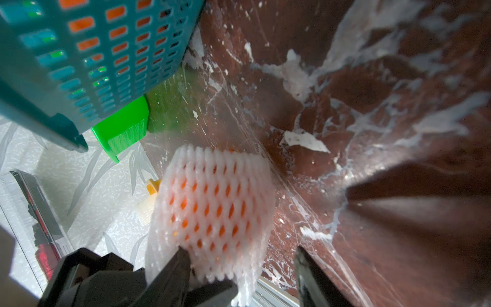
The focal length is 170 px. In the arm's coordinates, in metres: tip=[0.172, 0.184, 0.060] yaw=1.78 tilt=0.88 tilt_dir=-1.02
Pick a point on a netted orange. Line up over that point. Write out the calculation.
Netted orange: at (218, 210)
Where the gripper would land: (248, 245)
Error right in the picture ~ -0.019 m
Error up in the picture ~ 0.018 m
Picture right, in the arm's axes = (cos(yaw), sin(yaw)) = (cos(1.78), sin(1.78)) = (-0.208, 0.978)
Picture up, in the arm's axes = (-sin(yaw), cos(yaw)) = (-0.978, -0.208)
Move = error right * picture right + error up * picture up = -0.019 * (-0.208, 0.978) + 0.018 * (-0.978, -0.208) = (-0.014, -0.022) m
Target = tip + move = (0.172, 0.184) + (-0.014, -0.022) = (0.158, 0.162) m
Distance to move = sqrt((-0.014)**2 + (-0.022)**2) = 0.026 m
Lined up before moving (within 0.02 m)? 0.026 >= 0.02, so no
